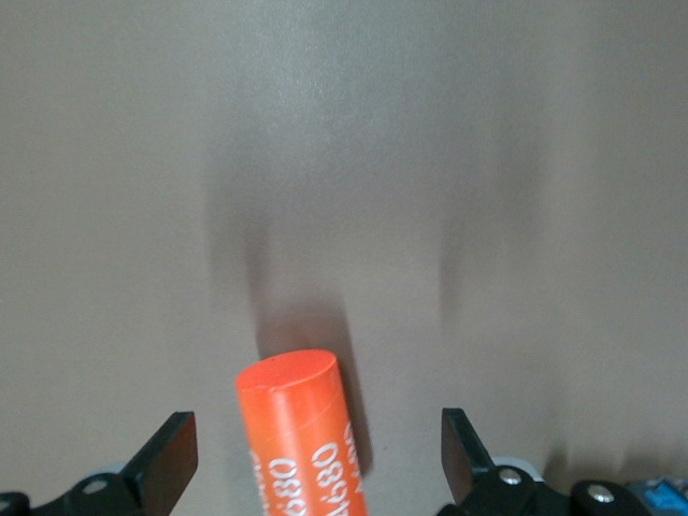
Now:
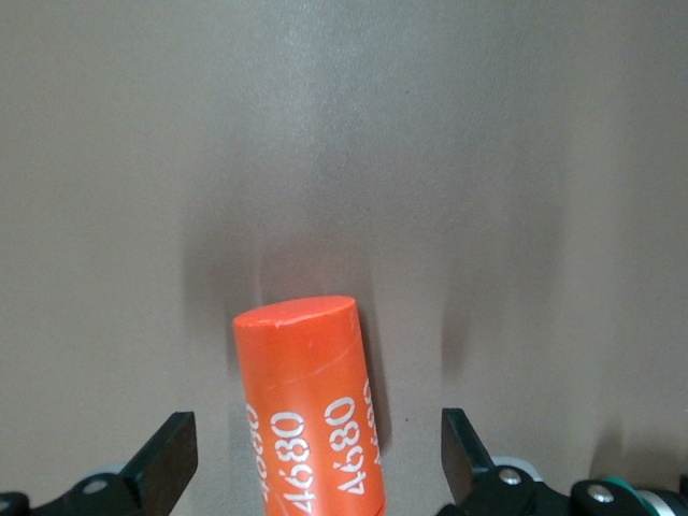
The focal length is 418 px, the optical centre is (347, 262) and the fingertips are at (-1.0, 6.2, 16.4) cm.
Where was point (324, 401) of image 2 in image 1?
[312, 448]
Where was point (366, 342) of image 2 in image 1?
[346, 387]
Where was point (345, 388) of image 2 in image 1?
[329, 436]
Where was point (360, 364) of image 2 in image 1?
[341, 414]
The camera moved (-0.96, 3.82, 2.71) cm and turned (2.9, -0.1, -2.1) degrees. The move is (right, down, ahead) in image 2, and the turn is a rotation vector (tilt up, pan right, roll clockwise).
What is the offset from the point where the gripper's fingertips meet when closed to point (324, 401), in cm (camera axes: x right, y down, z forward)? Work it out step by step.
Match in image 1: (312, 448)
Lens distortion: small
Without the rotation = (312, 448) rotated by (-2.9, 0.1, 2.1) degrees = (305, 472)
Shift in y = 472 - 401 = 71 px
Pixels from centre = 472 - 262 = 210 px
Depth = (focal length * move down - pixels from centre * move ahead) / shift = (418 * 3.82 - 210 * 2.71) / 71 = (1596.76 - 569.1) / 71 = 1027.66 / 71 = 14.5 cm
Right of the camera = (x - centre x) * depth / focal length = (324 - 347) * 14.5 / 418 = -0.8 cm
Down from the camera = (y - centre y) * depth / focal length = (401 - 262) * 14.5 / 418 = 4.8 cm
Offset = (right, down, depth) - fingertips = (-0.8, 4.8, 14.5) - (-1.0, 6.2, 16.4) = (0.2, -1.4, -1.9) cm
Between the fingers? maybe
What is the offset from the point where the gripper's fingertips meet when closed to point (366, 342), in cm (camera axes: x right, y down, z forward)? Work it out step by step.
Match in image 1: (346, 387)
Lens distortion: small
Without the rotation = (346, 387) rotated by (-2.9, 0.1, 2.1) degrees = (342, 410)
Shift in y = 410 - 342 = 68 px
Pixels from centre = 410 - 262 = 148 px
Depth = (focal length * move down - pixels from centre * move ahead) / shift = (418 * 3.82 - 148 * 2.71) / 68 = (1596.76 - 401.08) / 68 = 1195.68 / 68 = 17.6 cm
Right of the camera = (x - centre x) * depth / focal length = (366 - 347) * 17.6 / 418 = 0.8 cm
Down from the camera = (y - centre y) * depth / focal length = (342 - 262) * 17.6 / 418 = 3.4 cm
Offset = (right, down, depth) - fingertips = (0.8, 3.4, 17.6) - (-1.0, 6.2, 16.4) = (1.8, -2.8, 1.2) cm
Between the fingers? no
